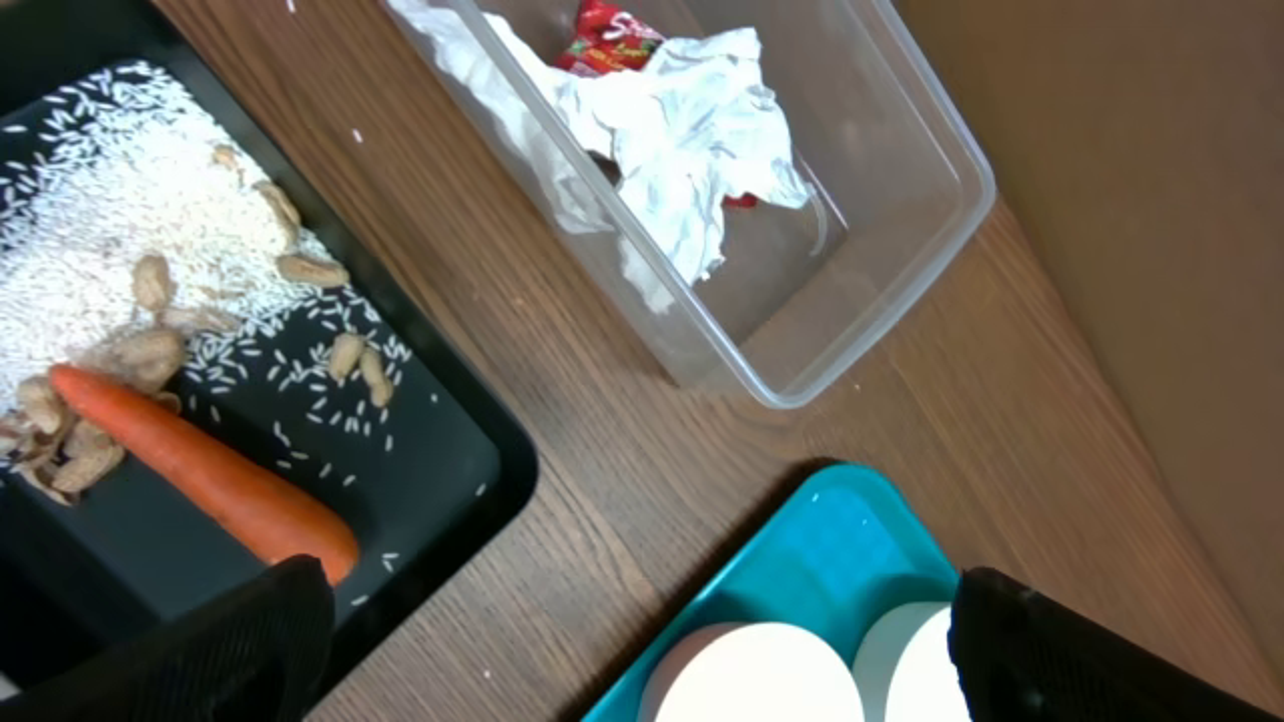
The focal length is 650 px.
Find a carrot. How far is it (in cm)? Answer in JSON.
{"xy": [269, 514], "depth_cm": 26.0}
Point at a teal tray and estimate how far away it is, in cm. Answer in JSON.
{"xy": [839, 560], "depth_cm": 39.1}
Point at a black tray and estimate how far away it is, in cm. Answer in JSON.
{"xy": [117, 562], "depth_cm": 26.2}
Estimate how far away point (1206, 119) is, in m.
0.360
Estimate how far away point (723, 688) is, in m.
0.302
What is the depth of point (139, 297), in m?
0.266
